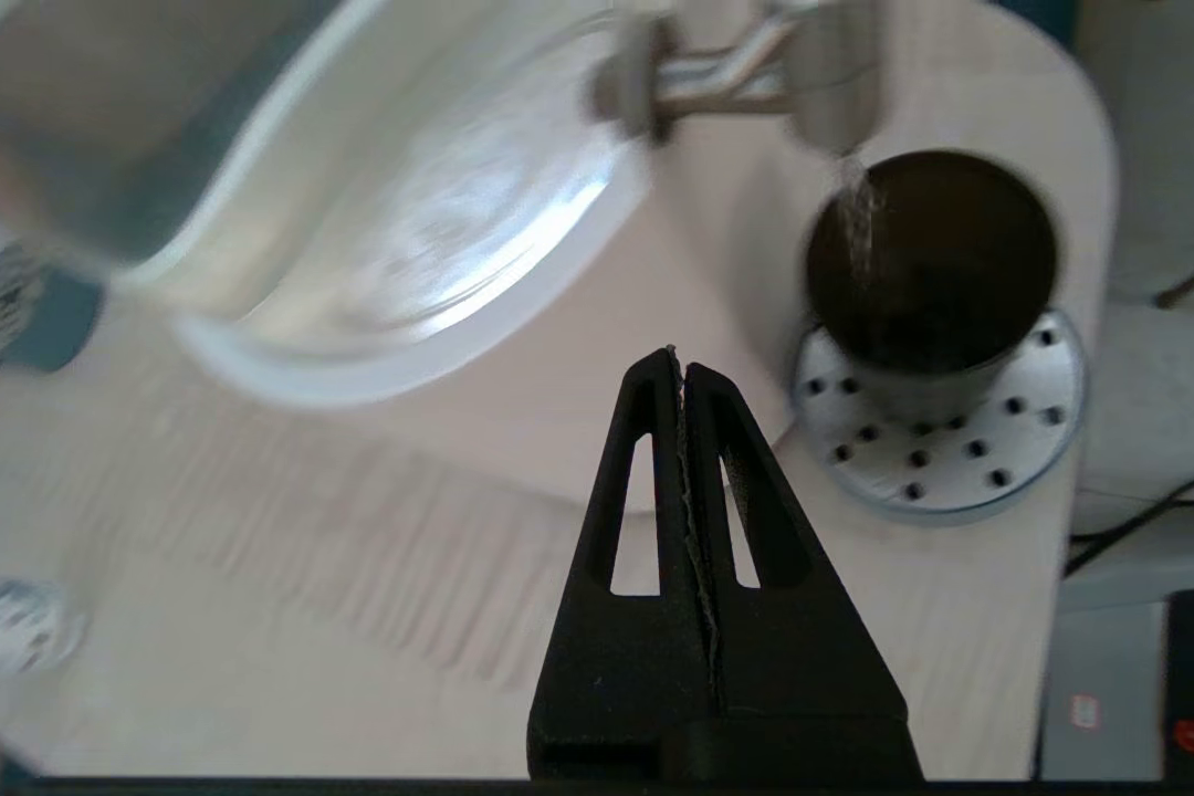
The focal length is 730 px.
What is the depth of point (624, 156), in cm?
18.4
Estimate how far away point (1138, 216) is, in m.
0.98
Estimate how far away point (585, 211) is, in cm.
18.3
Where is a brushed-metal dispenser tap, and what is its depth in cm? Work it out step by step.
Position in the image: (799, 70)
Opposite edges: (595, 77), (879, 77)
Apparent size = 879 - 595 = 284 px
True size ≈ 6.6 cm
Depth = focal length × true size / apparent size = 730 × 6.6 / 284 = 17.0 cm
